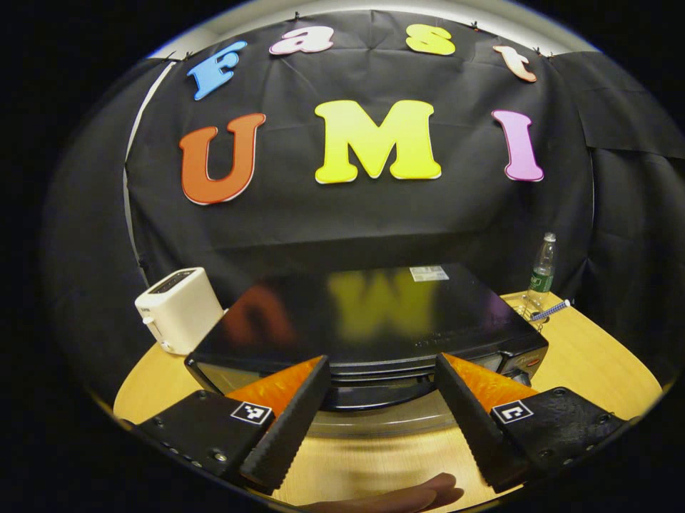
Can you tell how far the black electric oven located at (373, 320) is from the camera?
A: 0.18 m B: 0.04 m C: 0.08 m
A
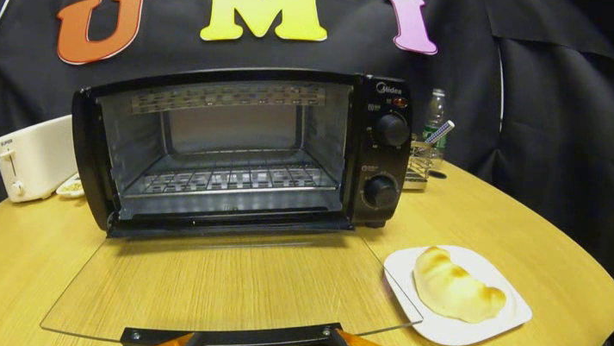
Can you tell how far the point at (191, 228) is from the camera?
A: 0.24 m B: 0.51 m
A
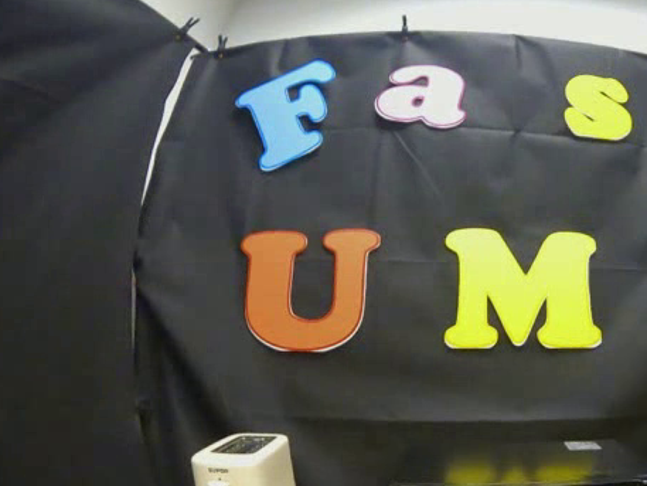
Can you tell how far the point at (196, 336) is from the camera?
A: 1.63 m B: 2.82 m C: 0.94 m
C
